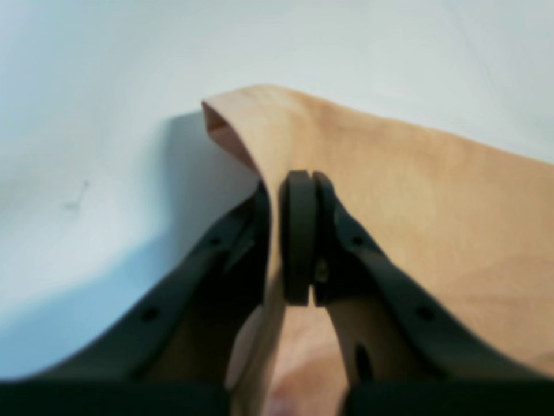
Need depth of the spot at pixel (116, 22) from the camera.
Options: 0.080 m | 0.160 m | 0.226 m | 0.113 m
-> 0.113 m
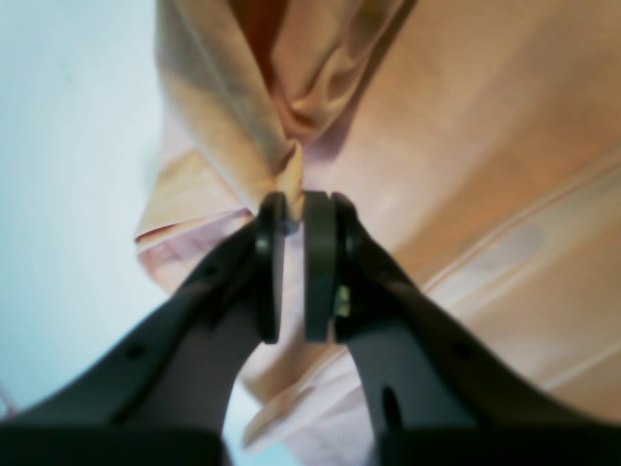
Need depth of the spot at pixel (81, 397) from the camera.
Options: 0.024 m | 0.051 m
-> 0.051 m
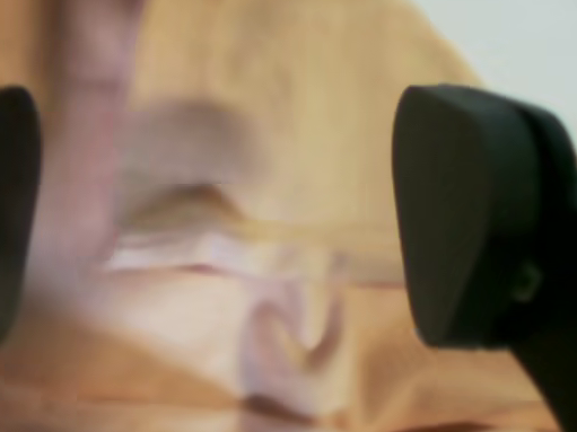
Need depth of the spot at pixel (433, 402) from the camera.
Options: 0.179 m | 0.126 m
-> 0.179 m
